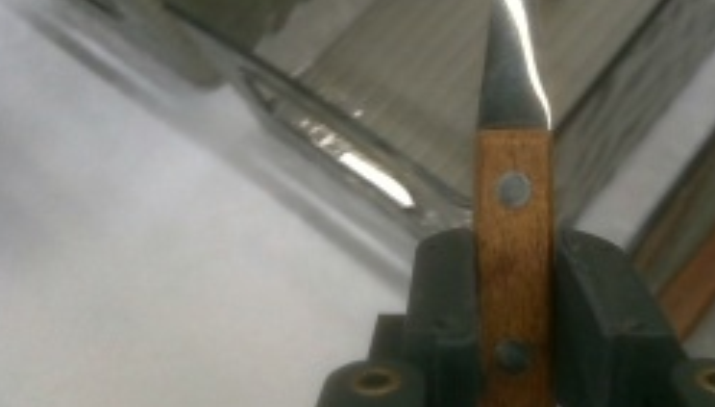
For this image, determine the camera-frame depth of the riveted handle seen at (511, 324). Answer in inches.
Approx. 3.3 in.

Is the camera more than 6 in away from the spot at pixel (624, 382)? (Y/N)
N.

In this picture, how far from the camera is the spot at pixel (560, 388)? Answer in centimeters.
Approx. 8.1 cm.

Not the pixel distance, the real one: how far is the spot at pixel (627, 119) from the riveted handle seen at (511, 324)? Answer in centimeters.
Approx. 15.0 cm.

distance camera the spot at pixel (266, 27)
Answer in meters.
Approx. 0.278 m.

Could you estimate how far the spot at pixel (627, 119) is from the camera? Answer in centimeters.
Approx. 20.7 cm.

